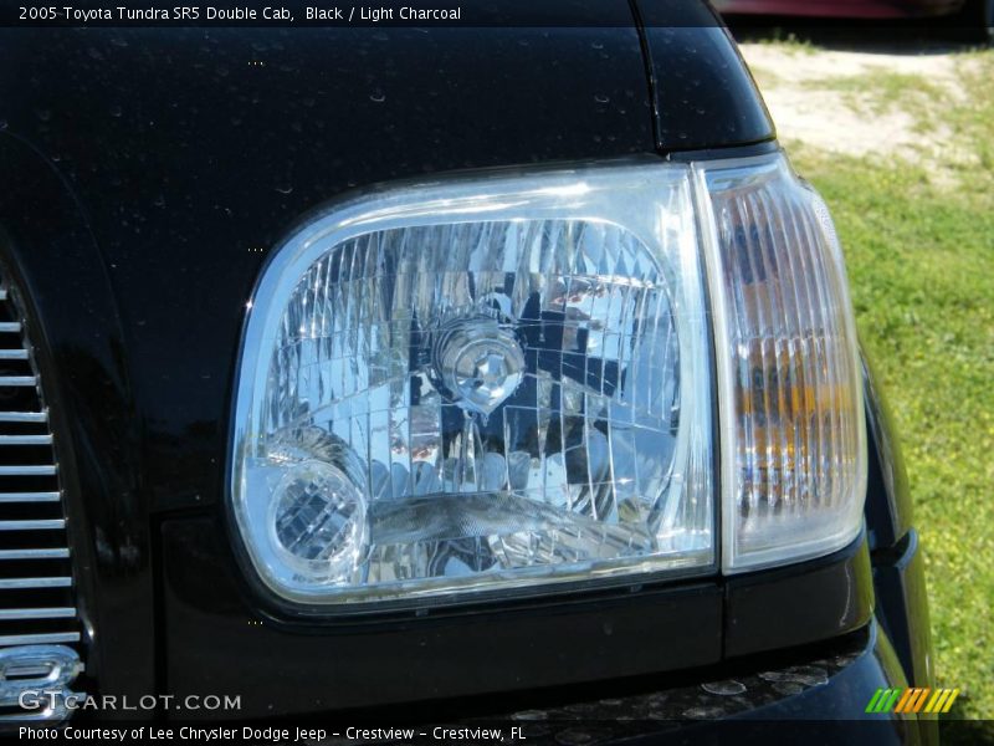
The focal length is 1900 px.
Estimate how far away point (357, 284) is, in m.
1.250
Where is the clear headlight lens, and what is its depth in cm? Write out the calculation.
Position in the image: (551, 384)
Opposite edges: (237, 434), (854, 340)
Span in the image = sqrt((854 - 237)^2 + (434 - 340)^2) = 624 px
Real span ≈ 42.0 cm
Depth = focal length * real span / span in the image = 1900 * 42.0 / 624 = 127.9 cm
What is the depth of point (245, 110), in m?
1.246
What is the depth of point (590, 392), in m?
1.285
